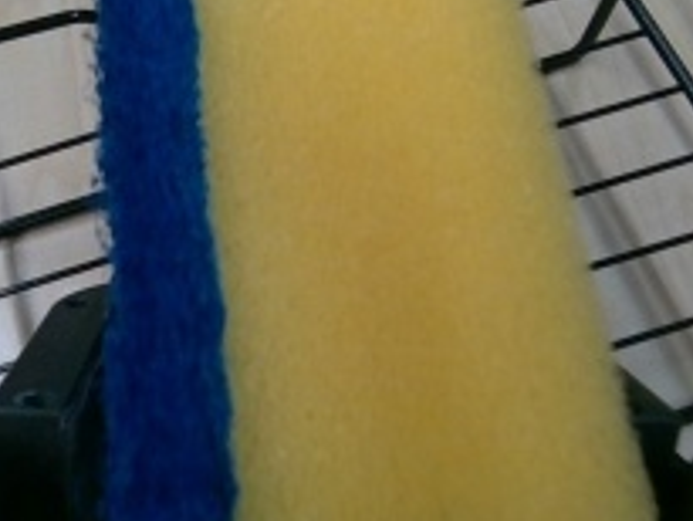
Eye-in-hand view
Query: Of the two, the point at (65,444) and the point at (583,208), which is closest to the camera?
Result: point at (65,444)
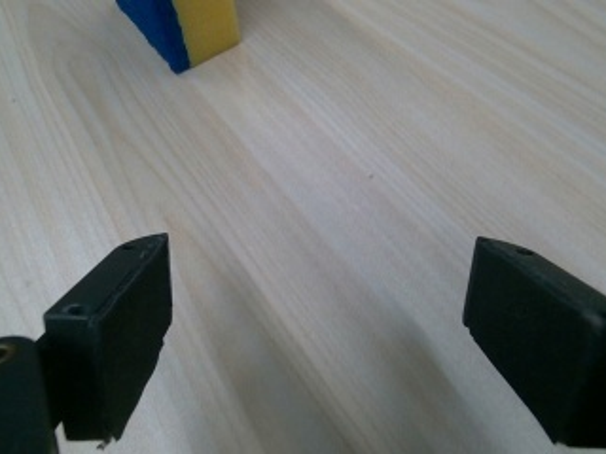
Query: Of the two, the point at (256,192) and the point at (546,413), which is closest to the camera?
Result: point at (546,413)
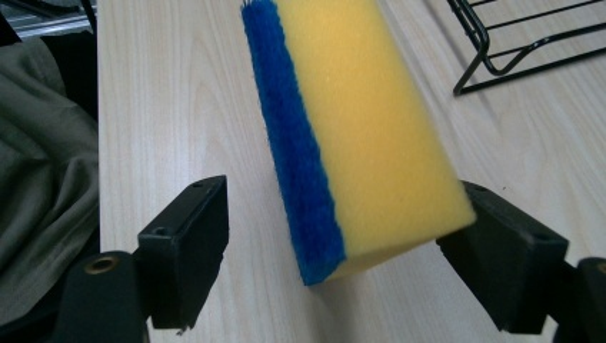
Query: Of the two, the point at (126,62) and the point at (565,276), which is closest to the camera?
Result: point at (565,276)
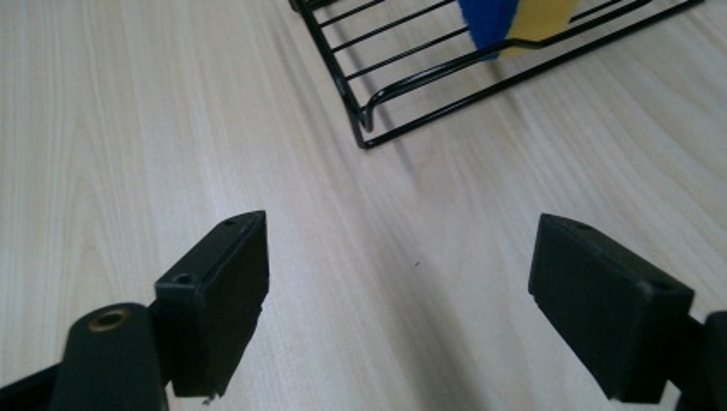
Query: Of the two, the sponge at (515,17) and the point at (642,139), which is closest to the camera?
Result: sponge at (515,17)
